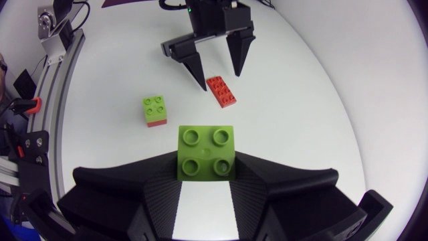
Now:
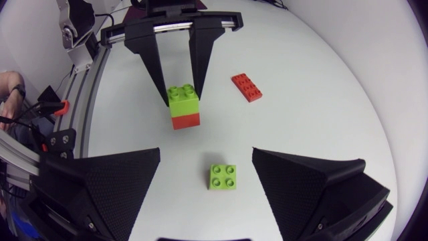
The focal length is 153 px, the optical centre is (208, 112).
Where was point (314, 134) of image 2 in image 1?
[285, 144]
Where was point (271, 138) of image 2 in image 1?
[241, 147]
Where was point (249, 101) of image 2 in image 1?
[221, 106]
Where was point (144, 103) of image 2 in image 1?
[115, 103]
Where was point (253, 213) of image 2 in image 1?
[220, 218]
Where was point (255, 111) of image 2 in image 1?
[227, 118]
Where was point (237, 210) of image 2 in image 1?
[205, 215]
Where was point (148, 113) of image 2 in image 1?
[118, 114]
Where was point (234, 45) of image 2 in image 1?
[213, 43]
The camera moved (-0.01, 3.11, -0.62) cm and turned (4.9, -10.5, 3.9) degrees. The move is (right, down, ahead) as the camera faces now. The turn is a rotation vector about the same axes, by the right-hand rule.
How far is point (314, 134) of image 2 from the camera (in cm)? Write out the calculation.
Same point in image 1: (285, 144)
Lens distortion: too large to triangulate
Depth ≈ 24.8 cm
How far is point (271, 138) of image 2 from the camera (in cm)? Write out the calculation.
Same point in image 1: (241, 147)
Lens distortion: too large to triangulate
Depth ≈ 24.0 cm
